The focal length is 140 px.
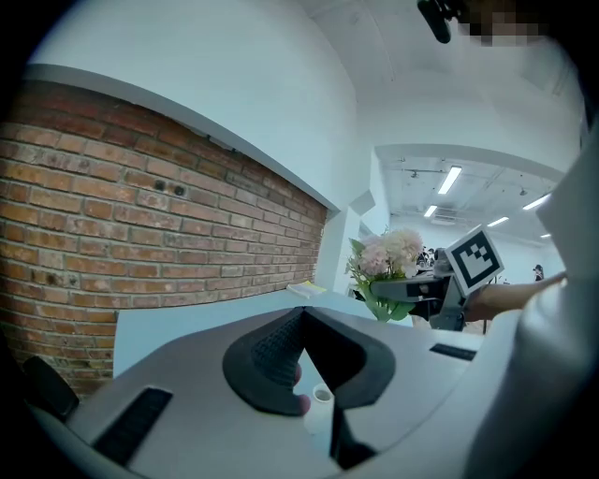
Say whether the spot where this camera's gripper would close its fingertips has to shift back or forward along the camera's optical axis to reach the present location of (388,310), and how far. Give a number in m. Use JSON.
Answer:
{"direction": "forward", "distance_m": 0.096}

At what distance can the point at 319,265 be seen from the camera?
121.8 cm

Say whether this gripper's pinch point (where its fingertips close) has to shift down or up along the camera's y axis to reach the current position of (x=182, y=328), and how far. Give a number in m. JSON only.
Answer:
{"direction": "down", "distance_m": 0.240}

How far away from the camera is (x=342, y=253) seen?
115.9 centimetres

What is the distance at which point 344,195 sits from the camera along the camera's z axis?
3.804 feet

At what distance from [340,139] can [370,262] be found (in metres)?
1.17

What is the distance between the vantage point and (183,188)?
40.7cm

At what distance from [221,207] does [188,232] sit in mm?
165

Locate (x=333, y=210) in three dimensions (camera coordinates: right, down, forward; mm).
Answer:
(269, -232, 1161)

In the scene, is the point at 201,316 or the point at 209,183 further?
the point at 209,183

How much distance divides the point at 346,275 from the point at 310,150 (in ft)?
3.70

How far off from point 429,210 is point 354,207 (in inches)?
174.71

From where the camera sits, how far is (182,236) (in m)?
0.43

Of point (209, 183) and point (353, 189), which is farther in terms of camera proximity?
point (353, 189)

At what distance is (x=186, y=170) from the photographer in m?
0.40

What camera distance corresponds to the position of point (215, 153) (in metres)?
0.47

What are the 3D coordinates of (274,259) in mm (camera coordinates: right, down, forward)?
(-159, 131, 823)

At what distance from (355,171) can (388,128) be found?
63.3 cm

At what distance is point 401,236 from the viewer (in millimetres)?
191

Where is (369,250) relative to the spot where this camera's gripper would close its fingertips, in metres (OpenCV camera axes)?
(0.092, -0.035, 0.087)

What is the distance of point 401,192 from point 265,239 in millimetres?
4328

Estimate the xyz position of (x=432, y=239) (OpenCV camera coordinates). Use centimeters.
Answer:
(452.7, 5.1, 385.6)

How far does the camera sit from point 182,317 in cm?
37.3

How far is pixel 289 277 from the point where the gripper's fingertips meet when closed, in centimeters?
87.9

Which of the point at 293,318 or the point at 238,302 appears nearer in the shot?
the point at 293,318

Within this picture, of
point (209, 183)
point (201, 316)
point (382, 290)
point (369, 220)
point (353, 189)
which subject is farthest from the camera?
point (369, 220)

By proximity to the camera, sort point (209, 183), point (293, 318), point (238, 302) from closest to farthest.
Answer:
point (293, 318), point (209, 183), point (238, 302)
